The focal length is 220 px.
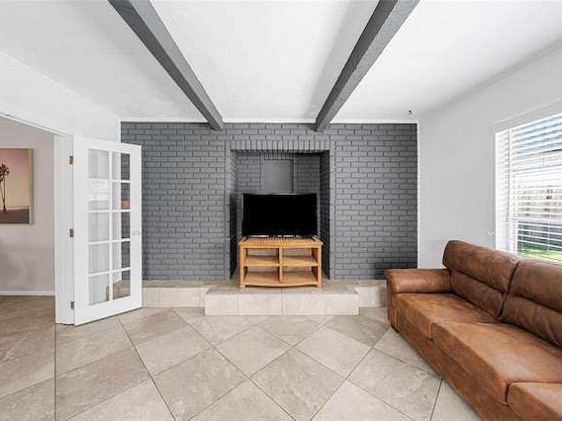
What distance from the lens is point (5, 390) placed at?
152 cm

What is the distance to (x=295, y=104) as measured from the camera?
8.73 feet

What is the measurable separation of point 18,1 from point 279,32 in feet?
5.09

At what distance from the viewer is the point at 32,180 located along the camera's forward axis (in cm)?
309

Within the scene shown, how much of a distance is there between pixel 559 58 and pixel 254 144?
113 inches

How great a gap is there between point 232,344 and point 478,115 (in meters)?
3.44

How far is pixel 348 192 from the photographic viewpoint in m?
3.26

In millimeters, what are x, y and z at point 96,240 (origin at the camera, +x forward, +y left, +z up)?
(2536, 2178, -356)

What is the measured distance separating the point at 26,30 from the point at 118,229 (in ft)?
6.43

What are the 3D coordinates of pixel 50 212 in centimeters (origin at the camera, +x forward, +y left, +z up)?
(316, 341, -4)

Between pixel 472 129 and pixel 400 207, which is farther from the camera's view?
pixel 400 207

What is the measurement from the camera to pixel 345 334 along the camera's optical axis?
2.31 m

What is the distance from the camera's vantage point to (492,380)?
4.18 ft

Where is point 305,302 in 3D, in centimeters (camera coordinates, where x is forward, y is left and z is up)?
(269, -28, -111)

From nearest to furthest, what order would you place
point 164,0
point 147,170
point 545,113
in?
point 164,0 < point 545,113 < point 147,170

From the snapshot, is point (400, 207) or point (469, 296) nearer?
point (469, 296)

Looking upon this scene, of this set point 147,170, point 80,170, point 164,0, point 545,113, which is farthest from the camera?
point 147,170

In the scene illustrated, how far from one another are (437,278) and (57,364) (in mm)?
3570

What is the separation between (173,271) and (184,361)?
4.92 ft

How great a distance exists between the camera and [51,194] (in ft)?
10.4

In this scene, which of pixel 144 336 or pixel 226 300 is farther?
pixel 226 300

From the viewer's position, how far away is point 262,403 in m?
1.48

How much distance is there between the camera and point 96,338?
7.06 feet
